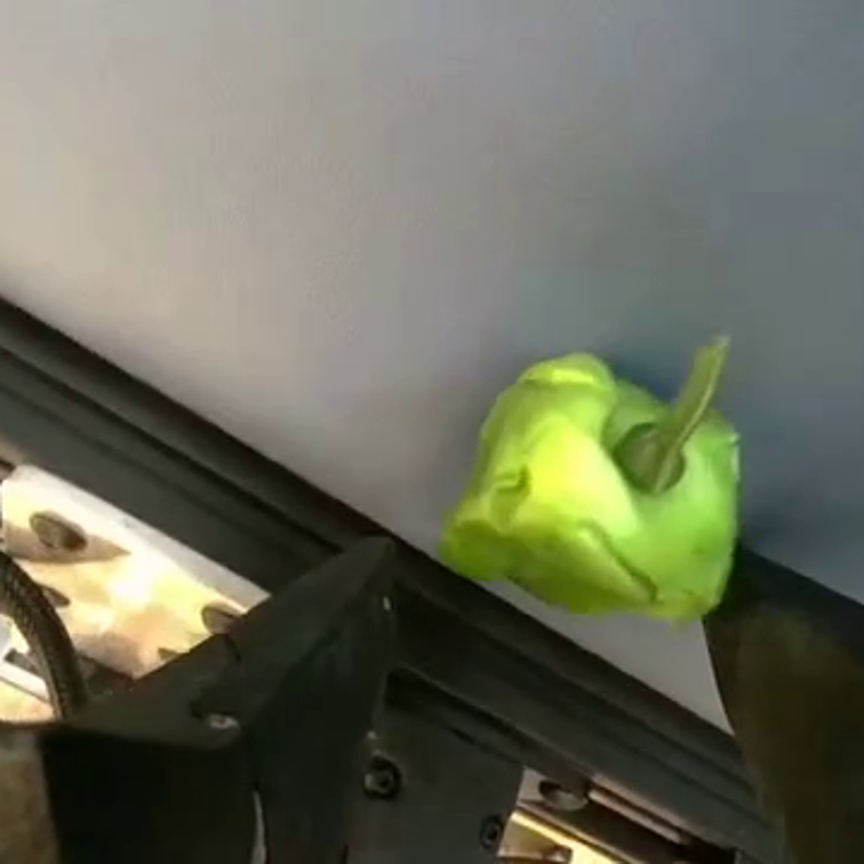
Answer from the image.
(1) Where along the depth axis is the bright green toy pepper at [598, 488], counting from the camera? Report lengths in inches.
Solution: about 3.3 in
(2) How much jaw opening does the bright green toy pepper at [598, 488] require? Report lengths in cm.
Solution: about 3.0 cm
